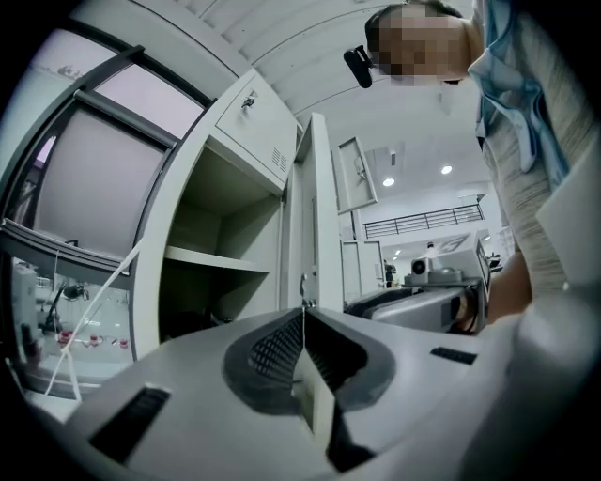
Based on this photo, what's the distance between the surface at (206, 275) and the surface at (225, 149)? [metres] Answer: Approximately 0.503 meters.
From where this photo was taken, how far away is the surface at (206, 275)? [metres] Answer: Approximately 0.522 meters.
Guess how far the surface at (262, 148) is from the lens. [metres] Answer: Approximately 0.324 meters.
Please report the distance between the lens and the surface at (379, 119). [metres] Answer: Approximately 1.210 meters.
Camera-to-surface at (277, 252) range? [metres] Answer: Approximately 0.363 meters.
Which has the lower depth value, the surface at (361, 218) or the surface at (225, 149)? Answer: The surface at (225, 149).
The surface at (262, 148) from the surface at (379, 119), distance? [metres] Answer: Approximately 1.772 meters.
